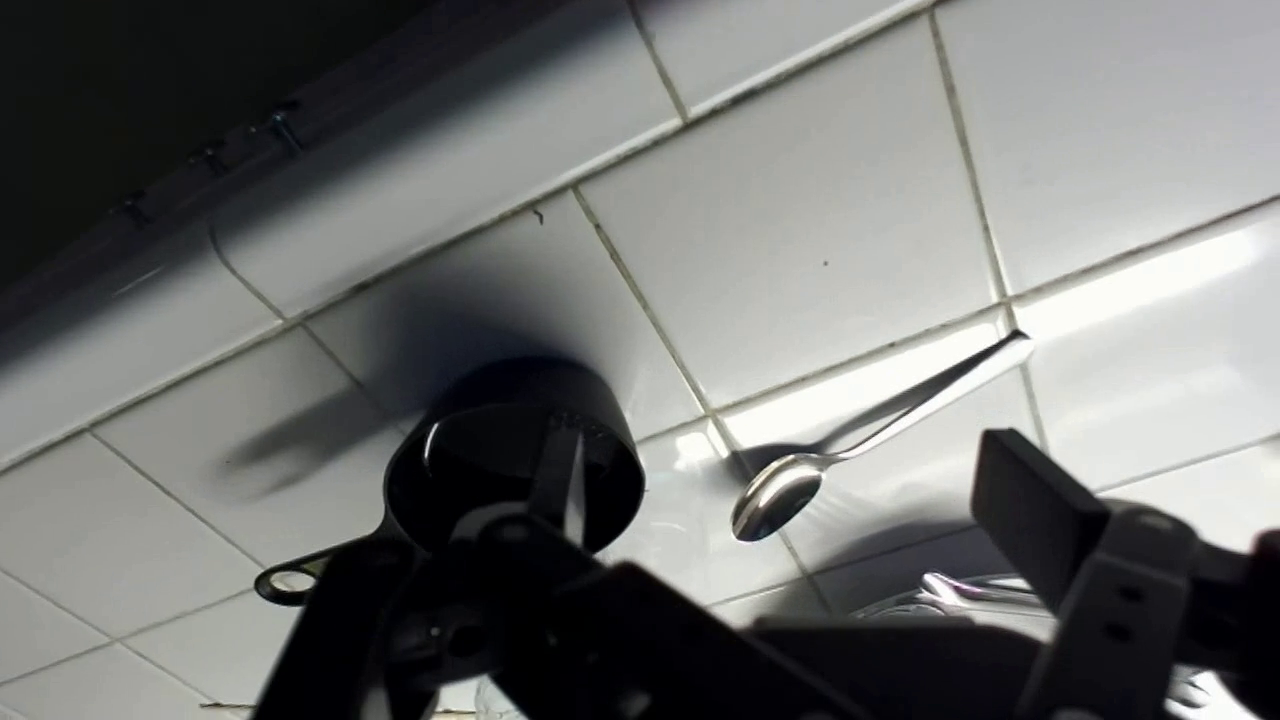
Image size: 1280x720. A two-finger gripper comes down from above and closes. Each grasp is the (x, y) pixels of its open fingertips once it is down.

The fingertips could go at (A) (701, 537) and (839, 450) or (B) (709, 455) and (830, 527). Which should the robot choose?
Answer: B

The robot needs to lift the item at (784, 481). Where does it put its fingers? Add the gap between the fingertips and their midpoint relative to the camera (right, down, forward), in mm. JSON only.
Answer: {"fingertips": [[721, 460], [814, 525]], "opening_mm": 57, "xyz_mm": [51, 53, 299]}

